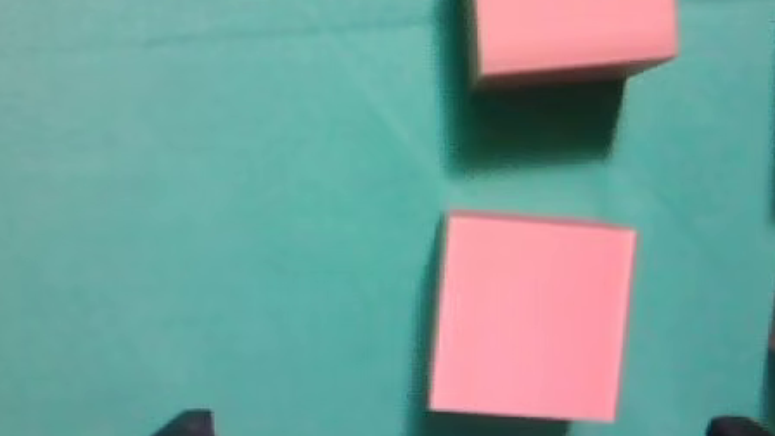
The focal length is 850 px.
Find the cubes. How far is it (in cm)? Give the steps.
Location: (530, 315)
Endpoints: (523, 417), (539, 219)
Apparent size = sqrt((539 - 523)**2 + (417 - 219)**2) = 199 px
Physical size ~ 3.2 cm
Distance from the camera = focal length * physical size / apparent size = 850 * 3.2 / 199 = 13.7 cm
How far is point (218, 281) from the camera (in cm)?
16.2
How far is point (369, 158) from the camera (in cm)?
16.1
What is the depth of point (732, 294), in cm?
16.6
